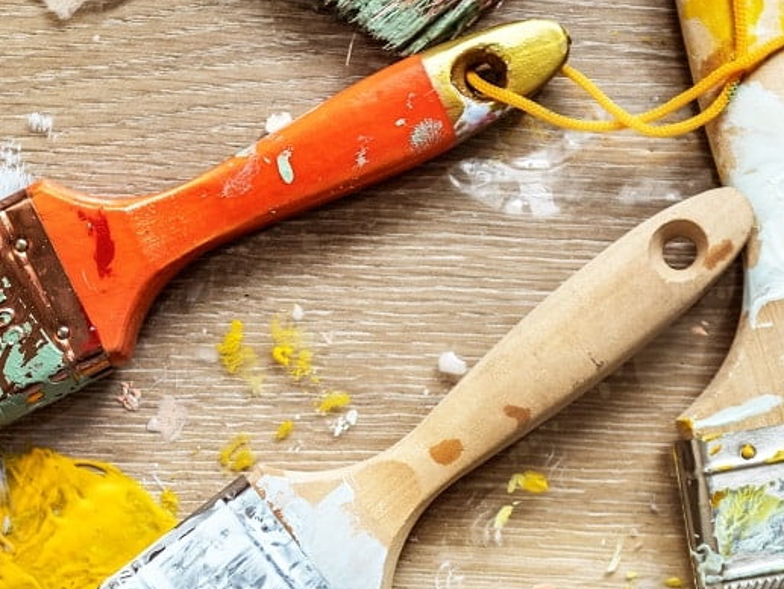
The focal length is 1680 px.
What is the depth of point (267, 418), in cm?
36.2
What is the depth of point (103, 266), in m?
0.347
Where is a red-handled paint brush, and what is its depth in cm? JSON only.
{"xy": [38, 289], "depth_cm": 34.6}
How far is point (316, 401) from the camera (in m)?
0.362
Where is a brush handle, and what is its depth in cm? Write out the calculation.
Pixel: (285, 170)
Edges: (68, 277), (566, 34)
Span in the image = √((566 - 68)² + (277 - 34)²) = 554 px
Physical span ≈ 11.4 cm
Distance = focal length × physical span / span in the image = 1680 × 11.4 / 554 = 34.6 cm
